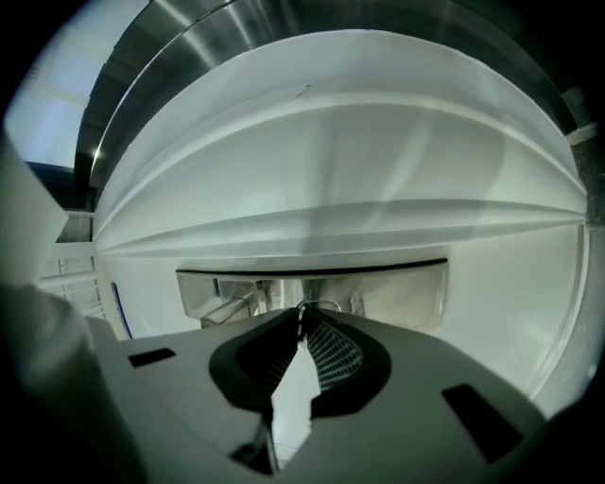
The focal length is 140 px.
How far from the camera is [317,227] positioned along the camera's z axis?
0.094 metres

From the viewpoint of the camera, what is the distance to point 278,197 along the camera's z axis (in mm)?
89

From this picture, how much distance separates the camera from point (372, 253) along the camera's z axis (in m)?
0.108

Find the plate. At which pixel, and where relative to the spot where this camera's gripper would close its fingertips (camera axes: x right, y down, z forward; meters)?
(398, 289), offset (0.089, -0.010, -0.001)

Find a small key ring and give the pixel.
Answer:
(325, 305)

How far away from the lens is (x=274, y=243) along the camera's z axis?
0.345 feet

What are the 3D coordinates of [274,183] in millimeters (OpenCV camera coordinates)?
(-18, -36, 86)

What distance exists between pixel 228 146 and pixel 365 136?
3.60 inches

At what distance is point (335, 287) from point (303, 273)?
0.030 metres

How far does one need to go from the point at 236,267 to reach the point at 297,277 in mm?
67

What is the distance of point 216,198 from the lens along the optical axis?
97 millimetres

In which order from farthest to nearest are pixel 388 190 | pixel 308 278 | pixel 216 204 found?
pixel 308 278
pixel 216 204
pixel 388 190

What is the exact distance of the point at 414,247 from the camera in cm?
8.7

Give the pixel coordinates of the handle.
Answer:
[224, 309]

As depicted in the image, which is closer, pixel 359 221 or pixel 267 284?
pixel 359 221

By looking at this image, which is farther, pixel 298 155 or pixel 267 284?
pixel 267 284

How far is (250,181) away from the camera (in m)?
0.089

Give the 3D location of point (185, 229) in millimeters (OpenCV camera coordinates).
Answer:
(-116, -11, 118)

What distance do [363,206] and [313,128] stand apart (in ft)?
0.185

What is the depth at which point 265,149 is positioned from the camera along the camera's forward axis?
8.1cm
